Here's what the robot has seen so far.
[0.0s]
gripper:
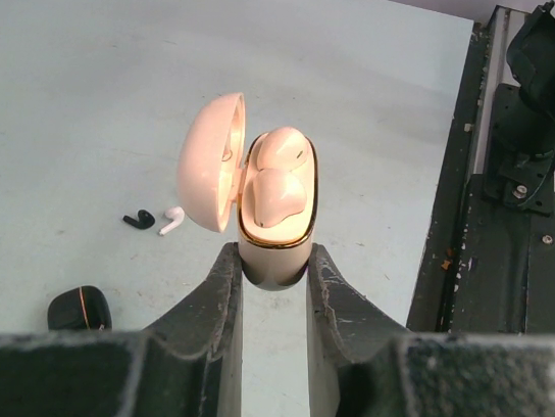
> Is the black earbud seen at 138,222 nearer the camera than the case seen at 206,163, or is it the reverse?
The case.
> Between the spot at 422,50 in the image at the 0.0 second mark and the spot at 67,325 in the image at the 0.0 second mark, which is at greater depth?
The spot at 422,50 in the image at the 0.0 second mark.
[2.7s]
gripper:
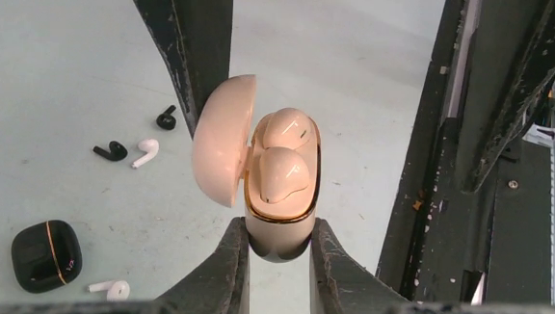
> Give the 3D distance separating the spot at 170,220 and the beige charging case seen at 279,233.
10.0 inches.
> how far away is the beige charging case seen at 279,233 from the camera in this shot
4.6 inches.
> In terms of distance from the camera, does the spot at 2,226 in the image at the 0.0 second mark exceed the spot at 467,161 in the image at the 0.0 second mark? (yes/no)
No.
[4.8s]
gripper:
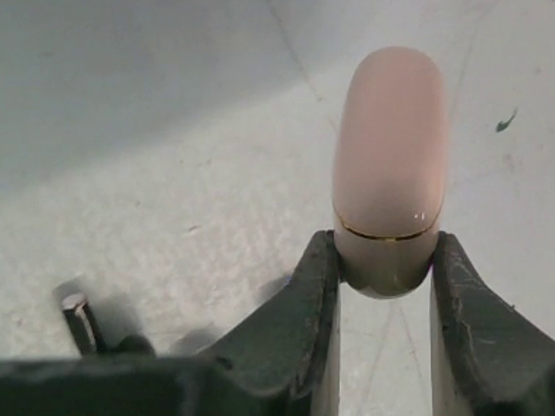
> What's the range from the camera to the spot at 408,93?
4.8 inches.
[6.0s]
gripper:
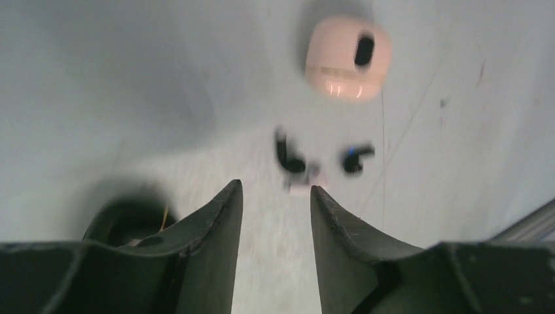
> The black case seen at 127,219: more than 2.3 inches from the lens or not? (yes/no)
Yes.
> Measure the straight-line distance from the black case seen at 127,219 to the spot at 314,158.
4.8 inches.
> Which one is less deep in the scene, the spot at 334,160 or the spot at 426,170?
The spot at 334,160.
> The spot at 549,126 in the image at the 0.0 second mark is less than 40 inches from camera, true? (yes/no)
Yes.
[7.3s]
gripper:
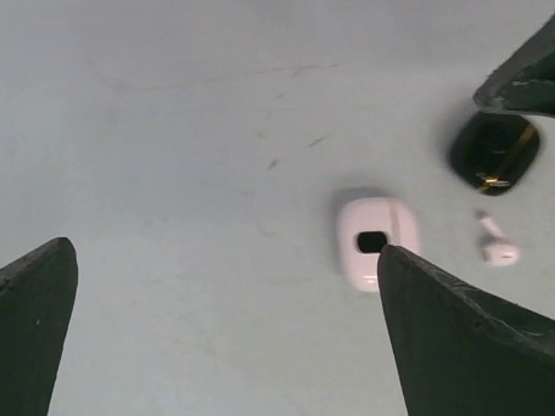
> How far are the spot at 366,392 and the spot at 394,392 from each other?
0.6 inches.
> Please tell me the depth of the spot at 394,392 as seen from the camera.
12.0 inches.
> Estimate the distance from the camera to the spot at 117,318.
11.9 inches.
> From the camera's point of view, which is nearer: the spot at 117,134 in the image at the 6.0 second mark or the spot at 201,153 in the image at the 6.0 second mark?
The spot at 117,134 in the image at the 6.0 second mark.
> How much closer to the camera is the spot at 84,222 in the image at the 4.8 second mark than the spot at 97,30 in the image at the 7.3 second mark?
6.8 inches.
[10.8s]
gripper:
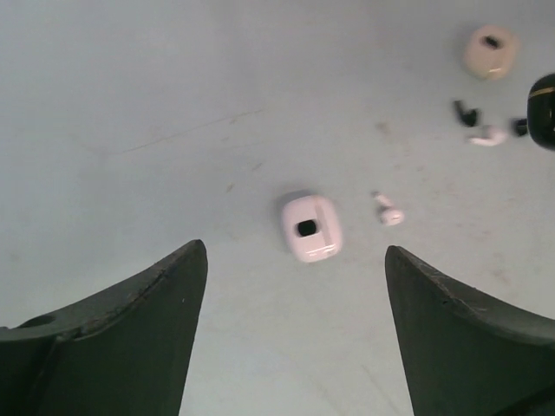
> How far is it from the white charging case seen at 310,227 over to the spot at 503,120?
9.1 inches.
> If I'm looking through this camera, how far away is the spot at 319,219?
11.8 inches.
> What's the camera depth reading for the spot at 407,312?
4.6 inches.
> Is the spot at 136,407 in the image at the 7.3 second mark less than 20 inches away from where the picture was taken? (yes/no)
Yes.
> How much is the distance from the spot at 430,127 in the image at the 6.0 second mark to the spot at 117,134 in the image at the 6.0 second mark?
9.3 inches.
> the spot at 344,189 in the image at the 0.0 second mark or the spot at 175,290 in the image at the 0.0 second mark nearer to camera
The spot at 175,290 in the image at the 0.0 second mark.
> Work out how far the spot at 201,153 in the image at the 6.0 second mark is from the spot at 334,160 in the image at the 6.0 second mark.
3.9 inches.
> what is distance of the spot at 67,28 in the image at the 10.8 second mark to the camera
13.7 inches.
